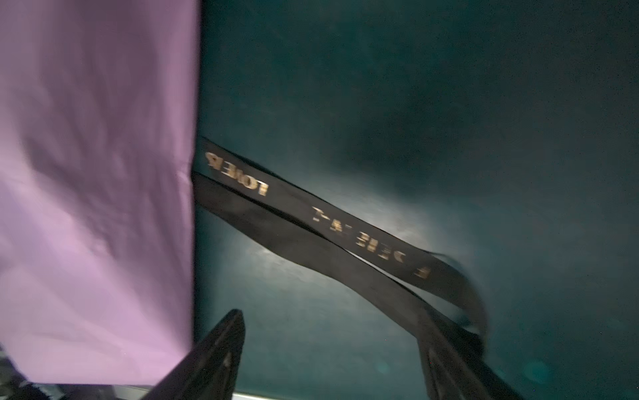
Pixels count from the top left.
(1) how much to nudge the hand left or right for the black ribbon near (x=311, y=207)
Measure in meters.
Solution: 0.011 meters to the left
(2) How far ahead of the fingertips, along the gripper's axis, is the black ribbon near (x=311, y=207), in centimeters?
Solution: 8.9 centimeters
